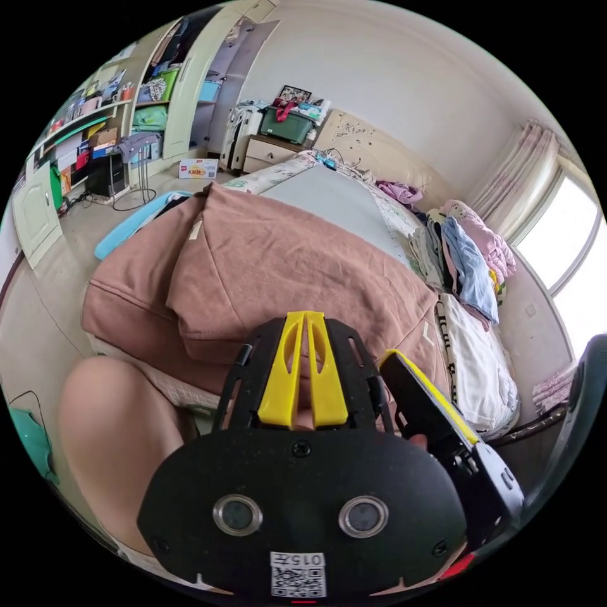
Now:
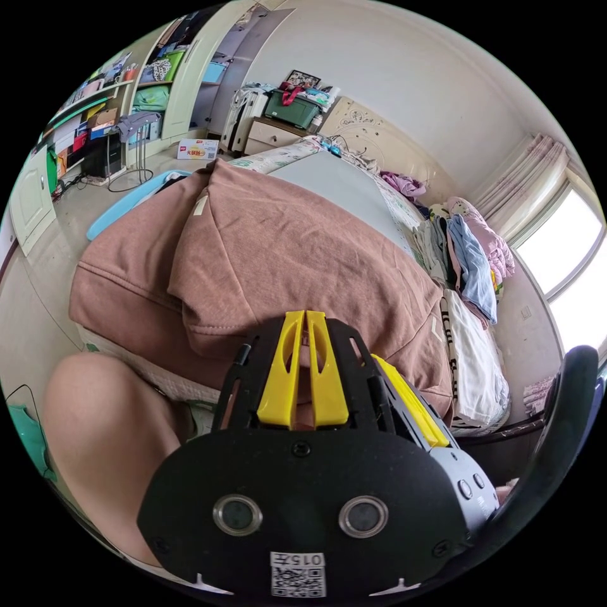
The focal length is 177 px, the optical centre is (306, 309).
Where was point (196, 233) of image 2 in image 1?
[190, 256]
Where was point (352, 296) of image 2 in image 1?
[336, 304]
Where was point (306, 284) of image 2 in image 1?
[290, 295]
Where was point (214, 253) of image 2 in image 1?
[205, 272]
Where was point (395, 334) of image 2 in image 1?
[382, 338]
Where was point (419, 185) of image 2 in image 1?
[415, 191]
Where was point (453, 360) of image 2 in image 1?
[451, 365]
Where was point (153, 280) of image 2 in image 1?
[155, 296]
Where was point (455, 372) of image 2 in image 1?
[454, 376]
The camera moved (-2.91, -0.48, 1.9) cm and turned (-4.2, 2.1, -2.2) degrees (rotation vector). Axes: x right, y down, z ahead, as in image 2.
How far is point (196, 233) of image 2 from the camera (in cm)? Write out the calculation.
Same point in image 1: (190, 256)
Lens distortion: too large to triangulate
Depth ~ 16.0 cm
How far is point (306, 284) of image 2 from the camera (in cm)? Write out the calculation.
Same point in image 1: (290, 295)
Lens distortion: small
Corrected for the turn = (290, 295) rotated by (4.2, -2.1, 2.2) degrees = (284, 281)
Shift in x = 284 - 306 = -22 px
Pixels from centre = 284 - 306 = -22 px
Depth = (focal length * move right - pixels from centre * move ahead) / shift = (177 * (-2.91) - (-22) * 1.9) / (-22) = (-515.07 - (-41.8)) / (-22) = -473.27 / (-22) = 21.5 cm
